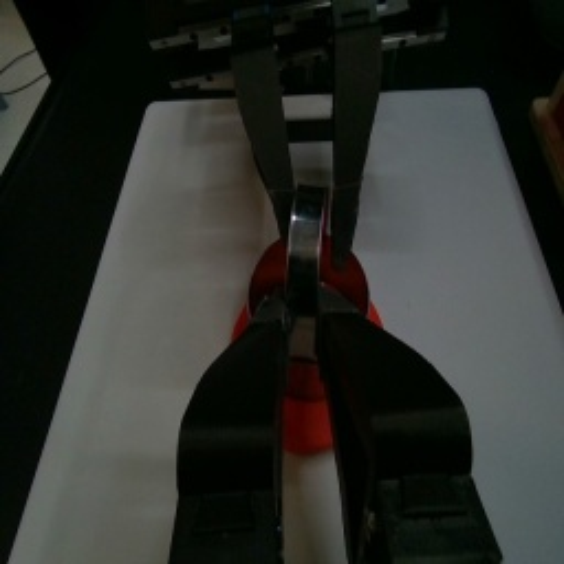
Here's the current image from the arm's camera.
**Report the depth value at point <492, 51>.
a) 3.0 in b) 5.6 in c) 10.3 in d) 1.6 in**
c)

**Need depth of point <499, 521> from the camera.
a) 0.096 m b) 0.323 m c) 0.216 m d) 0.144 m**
d)

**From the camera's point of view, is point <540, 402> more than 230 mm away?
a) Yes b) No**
b)

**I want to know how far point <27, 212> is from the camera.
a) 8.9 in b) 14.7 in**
a)

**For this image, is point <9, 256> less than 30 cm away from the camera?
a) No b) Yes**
b)

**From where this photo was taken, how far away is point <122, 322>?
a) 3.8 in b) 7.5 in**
b)

